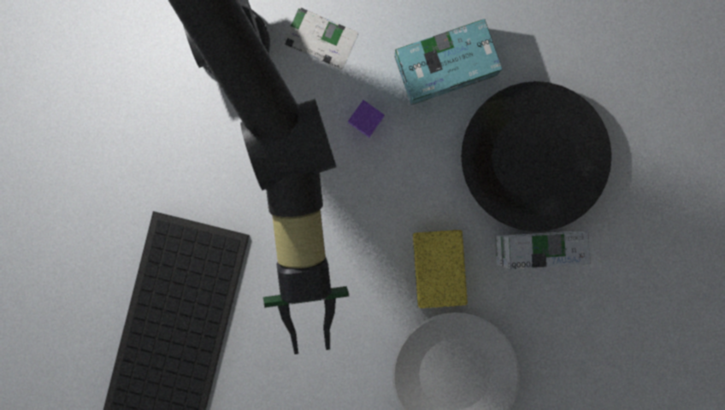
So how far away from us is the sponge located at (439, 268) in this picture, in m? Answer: 1.63 metres
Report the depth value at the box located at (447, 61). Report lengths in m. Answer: 1.59 metres
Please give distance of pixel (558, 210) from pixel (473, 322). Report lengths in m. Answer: 0.18 metres
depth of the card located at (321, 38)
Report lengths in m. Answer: 1.66 metres
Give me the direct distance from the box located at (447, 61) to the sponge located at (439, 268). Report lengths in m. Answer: 0.27 metres
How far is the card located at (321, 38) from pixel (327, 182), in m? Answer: 0.19 metres
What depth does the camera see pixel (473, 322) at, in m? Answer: 1.64 metres
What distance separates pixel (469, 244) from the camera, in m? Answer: 1.66 metres
